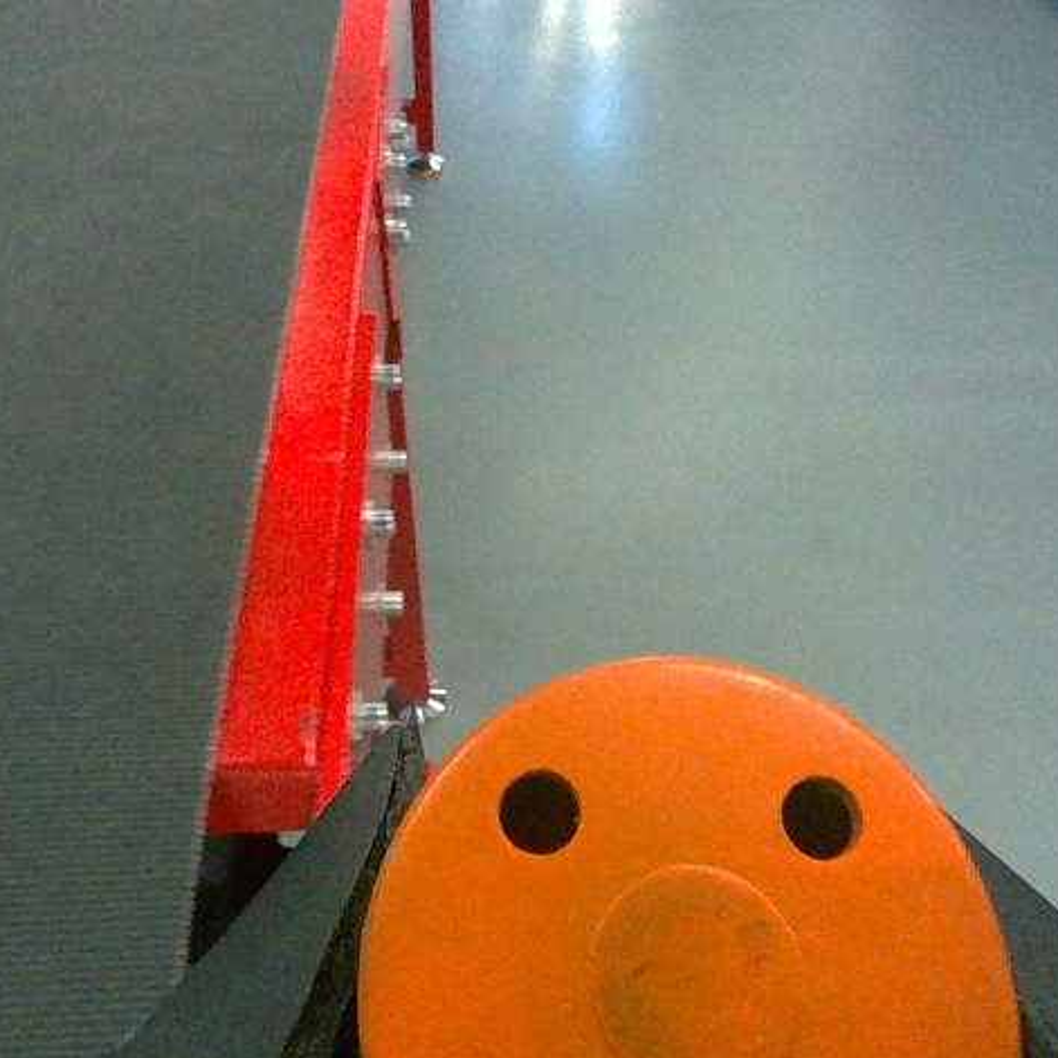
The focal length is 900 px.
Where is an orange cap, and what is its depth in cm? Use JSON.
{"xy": [672, 870], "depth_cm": 6.4}
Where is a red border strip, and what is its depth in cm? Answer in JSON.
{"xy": [277, 695], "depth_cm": 27.2}
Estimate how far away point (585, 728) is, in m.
0.07
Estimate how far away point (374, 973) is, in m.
0.06
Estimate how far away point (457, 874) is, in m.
0.07
